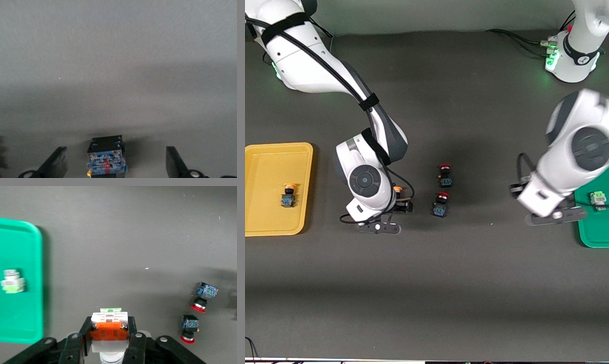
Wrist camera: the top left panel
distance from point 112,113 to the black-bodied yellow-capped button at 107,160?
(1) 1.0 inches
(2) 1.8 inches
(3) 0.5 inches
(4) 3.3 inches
2
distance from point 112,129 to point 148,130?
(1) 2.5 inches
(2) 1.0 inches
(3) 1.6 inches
3
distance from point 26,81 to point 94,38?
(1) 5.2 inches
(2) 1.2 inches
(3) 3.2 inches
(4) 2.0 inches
3
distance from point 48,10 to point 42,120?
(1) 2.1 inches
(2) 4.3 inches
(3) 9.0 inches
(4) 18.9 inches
2
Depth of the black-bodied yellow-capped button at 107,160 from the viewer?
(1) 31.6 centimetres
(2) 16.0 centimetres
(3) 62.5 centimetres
2
